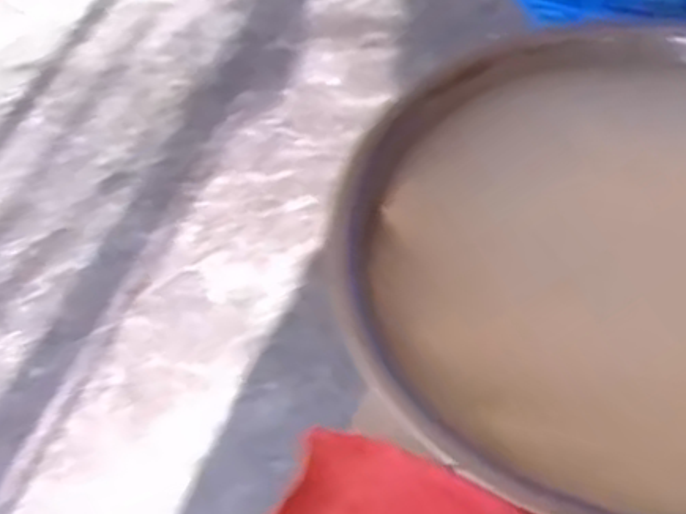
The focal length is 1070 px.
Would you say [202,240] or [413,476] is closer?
[413,476]

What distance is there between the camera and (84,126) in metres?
2.010

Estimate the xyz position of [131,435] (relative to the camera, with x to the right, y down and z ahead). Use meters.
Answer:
(-0.314, 0.266, 1.578)

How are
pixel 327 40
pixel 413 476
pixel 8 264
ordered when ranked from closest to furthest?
pixel 413 476, pixel 8 264, pixel 327 40

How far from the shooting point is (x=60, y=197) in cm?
191.9

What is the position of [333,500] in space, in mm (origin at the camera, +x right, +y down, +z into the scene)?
(-6, 146, 637)

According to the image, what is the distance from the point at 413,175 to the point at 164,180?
1.307 m

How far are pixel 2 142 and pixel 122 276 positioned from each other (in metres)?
0.474

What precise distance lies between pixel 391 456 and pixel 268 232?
48.08 inches

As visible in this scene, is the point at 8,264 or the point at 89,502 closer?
the point at 89,502

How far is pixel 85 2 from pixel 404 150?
1818 mm

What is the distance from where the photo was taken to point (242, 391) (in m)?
1.613

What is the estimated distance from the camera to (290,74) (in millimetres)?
2092

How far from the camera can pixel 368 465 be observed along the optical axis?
64.9cm

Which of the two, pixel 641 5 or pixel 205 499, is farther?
pixel 205 499

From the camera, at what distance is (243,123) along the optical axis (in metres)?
1.980

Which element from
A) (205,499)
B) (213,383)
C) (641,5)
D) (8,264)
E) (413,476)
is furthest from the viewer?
(8,264)

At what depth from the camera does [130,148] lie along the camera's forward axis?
1977 mm

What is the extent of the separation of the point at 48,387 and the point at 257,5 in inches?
35.68

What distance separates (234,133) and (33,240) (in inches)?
16.08

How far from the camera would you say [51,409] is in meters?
1.645

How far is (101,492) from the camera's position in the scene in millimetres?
1524

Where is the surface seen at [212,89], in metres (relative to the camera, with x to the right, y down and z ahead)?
(-0.248, -0.317, 2.017)
